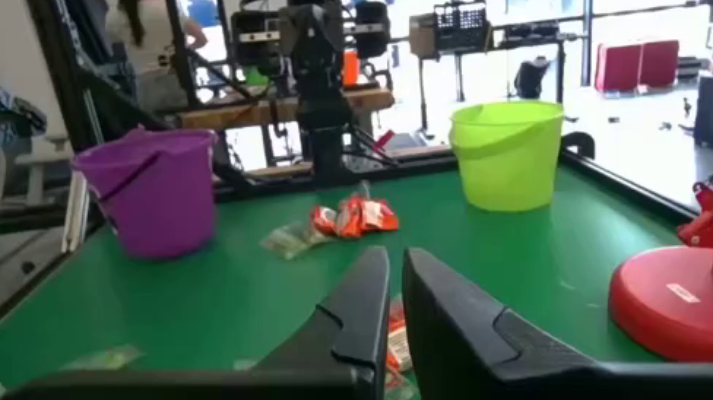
- Could you check which is nearer to the camera, point column 86, row 116 or point column 59, row 329? Return JSON.
- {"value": "point column 59, row 329"}
- Assess if point column 609, row 48 is at a larger distance from the camera than point column 539, row 151. Return JSON.
- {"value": true}
- Point column 59, row 329 from point column 539, row 151, distance? (in millimeters) Return JSON.
- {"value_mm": 540}
- Can you estimate how far point column 88, row 330 is from point column 665, row 142? (in millimeters) Return JSON.
- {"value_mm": 4014}
- Checking: how far is point column 431, row 56 from my camera right now? (in millimeters) Return JSON.
- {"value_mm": 4323}
- How far off is point column 609, row 48 from point column 86, row 116? (in millimeters) Return JSON.
- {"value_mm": 4959}
- Determine whether point column 665, row 142 or point column 88, row 330 is closer to the camera. Return JSON.
- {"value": "point column 88, row 330"}
